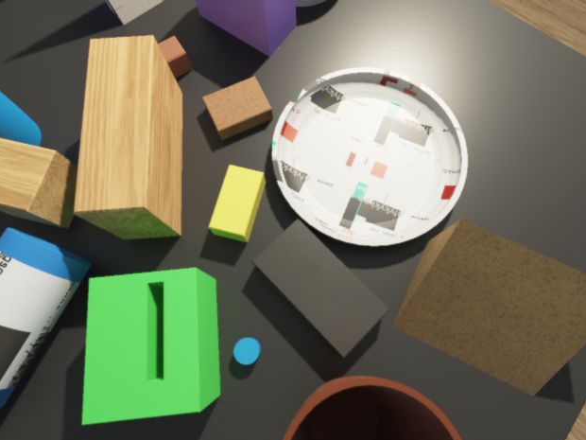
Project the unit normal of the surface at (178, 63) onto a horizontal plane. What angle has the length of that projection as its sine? Roughly 89 degrees
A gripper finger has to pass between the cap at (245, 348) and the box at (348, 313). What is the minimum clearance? Roughly 1.6 inches
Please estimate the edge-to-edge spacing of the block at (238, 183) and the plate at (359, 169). Roughly 0.4 inches
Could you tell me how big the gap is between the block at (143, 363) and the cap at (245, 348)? Roughly 0.6 inches
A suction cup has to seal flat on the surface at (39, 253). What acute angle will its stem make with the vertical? Roughly 28 degrees
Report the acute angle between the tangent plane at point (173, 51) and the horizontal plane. Roughly 1 degree
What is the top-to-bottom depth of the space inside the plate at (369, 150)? Roughly 0.6 inches
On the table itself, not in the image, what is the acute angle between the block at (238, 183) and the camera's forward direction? Roughly 18 degrees
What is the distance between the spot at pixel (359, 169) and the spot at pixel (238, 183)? Roughly 4.3 inches
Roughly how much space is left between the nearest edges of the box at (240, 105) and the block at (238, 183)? Roughly 1.5 inches
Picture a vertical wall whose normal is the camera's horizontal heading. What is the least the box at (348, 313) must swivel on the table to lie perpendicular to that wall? Roughly 40 degrees
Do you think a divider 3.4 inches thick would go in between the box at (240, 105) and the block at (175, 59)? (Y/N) N
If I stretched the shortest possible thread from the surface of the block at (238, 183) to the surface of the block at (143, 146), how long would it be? Roughly 1.1 inches
